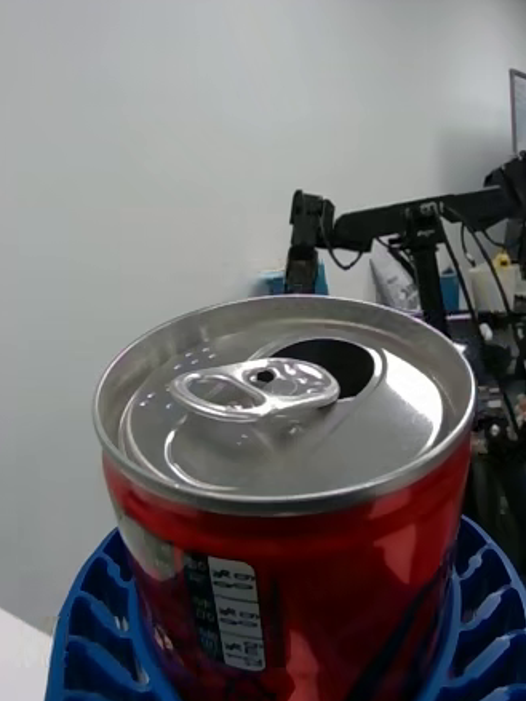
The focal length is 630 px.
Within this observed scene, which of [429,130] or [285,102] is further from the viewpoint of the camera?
[429,130]

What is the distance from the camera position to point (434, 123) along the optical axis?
291.6 centimetres

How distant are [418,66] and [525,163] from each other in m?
2.30

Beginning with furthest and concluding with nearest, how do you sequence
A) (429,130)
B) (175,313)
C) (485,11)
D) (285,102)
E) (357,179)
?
(485,11), (429,130), (357,179), (285,102), (175,313)

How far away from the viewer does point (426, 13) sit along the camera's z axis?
9.328 feet

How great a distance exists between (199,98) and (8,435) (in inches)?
41.84

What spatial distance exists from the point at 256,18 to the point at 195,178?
0.63 m

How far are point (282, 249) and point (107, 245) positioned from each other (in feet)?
2.26

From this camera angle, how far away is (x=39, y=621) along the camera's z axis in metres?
1.49

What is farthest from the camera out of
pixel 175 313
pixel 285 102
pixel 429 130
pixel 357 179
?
pixel 429 130

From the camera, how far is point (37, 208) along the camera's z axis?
1442 millimetres

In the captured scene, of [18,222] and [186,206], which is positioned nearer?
[18,222]

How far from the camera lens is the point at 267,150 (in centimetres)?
202.4

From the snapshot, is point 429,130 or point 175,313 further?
point 429,130

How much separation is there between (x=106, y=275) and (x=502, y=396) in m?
1.07

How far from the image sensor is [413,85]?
2.76 meters

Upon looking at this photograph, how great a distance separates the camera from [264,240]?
2024mm

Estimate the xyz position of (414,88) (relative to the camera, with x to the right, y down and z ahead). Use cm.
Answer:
(69.4, -120.2, 277.1)

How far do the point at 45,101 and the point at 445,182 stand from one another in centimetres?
212.6

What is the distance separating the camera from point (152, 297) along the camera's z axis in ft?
5.56

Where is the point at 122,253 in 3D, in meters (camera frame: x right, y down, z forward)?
(-0.360, -0.252, 1.618)

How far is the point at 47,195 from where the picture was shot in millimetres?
1457

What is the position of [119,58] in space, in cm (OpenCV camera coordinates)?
(-37.1, -75.6, 158.8)
